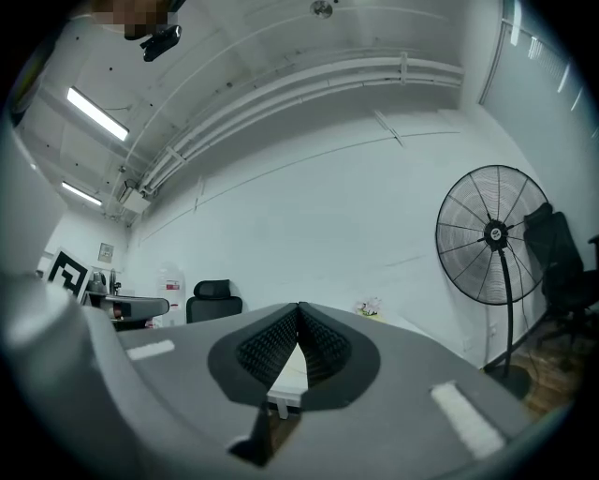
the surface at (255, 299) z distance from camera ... 1.0 metres
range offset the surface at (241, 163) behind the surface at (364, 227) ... 0.6 metres
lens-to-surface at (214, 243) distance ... 1.3 metres
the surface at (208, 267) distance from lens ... 1.2 metres
